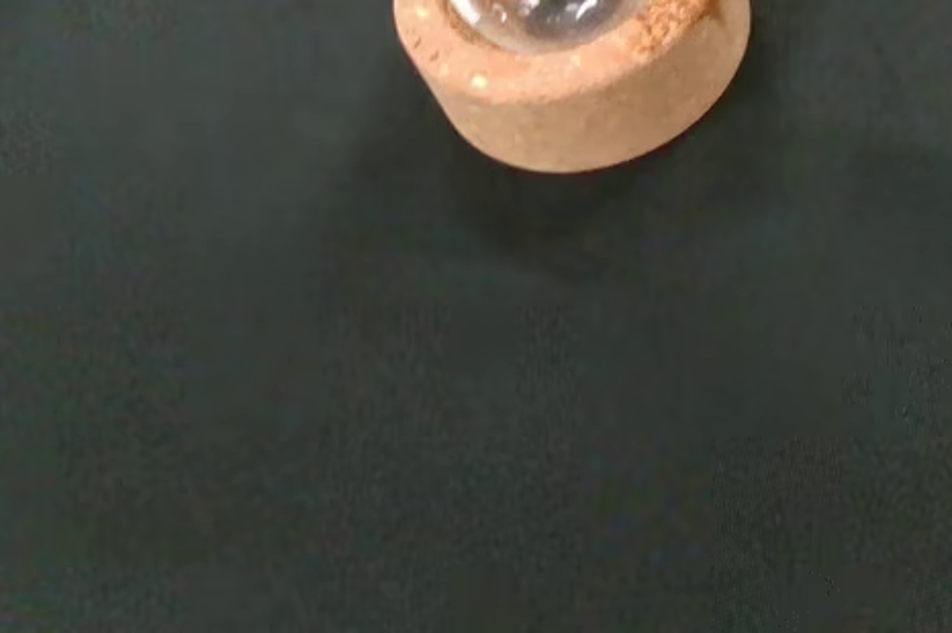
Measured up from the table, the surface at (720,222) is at 0.0 cm.
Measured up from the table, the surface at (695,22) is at 2.8 cm.
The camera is 22.4 cm above the table.
